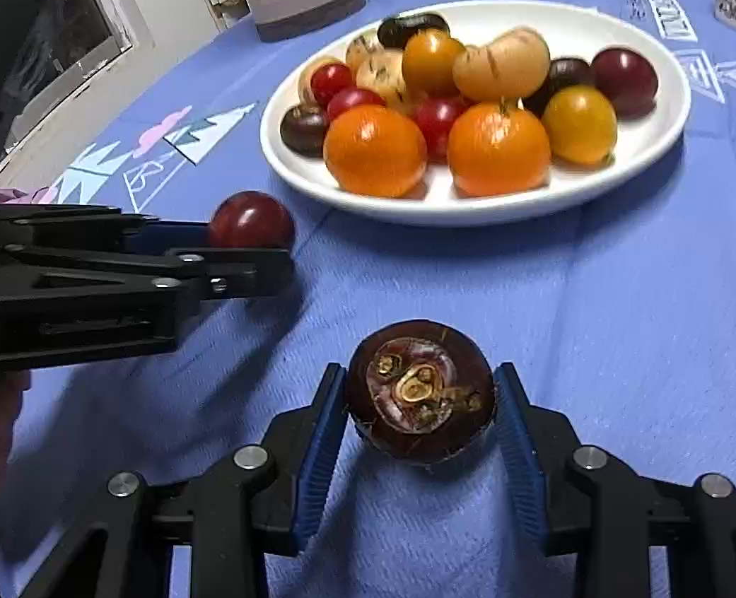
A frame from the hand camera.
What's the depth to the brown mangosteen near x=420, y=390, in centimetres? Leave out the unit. 10.8
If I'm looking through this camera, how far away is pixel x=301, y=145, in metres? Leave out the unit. 0.237
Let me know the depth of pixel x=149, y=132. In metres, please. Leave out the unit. 0.417
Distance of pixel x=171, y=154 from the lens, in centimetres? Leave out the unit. 35.6
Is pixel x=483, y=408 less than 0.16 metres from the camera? yes
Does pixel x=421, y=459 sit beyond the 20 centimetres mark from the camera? no
